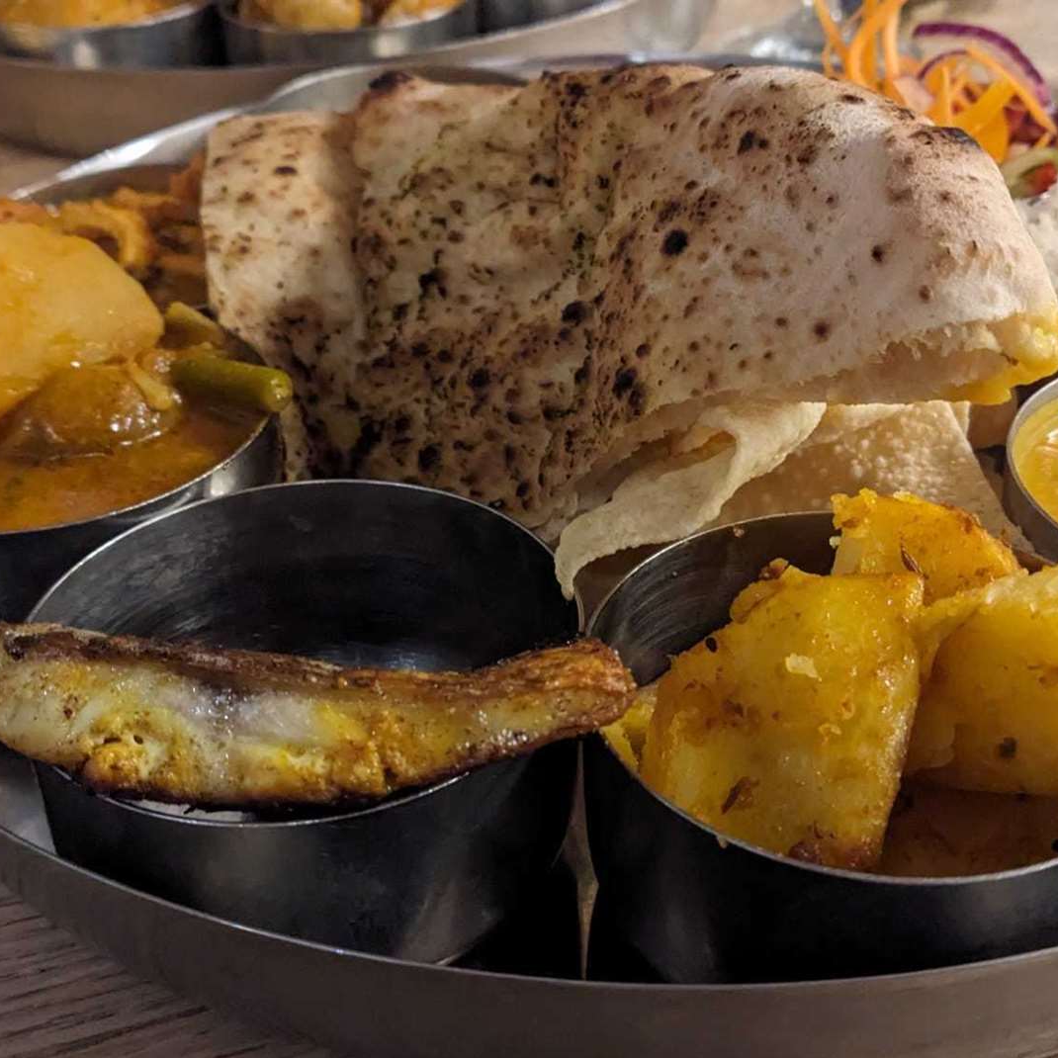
- Between the small metal bowl at pixel column 772, row 894 and the naan bread at pixel column 613, row 272, what's the distance, in m? Just the number.
= 0.154
- How wide is the small metal bowl at pixel column 772, row 894 where the fingers would close on it, in m? Just the number.
= 0.080
- i need the depth for the naan bread
[m] Just the number.
= 0.368
- How long would the naan bread be if I held it up to a ruler, in m? Just the number.
= 0.176
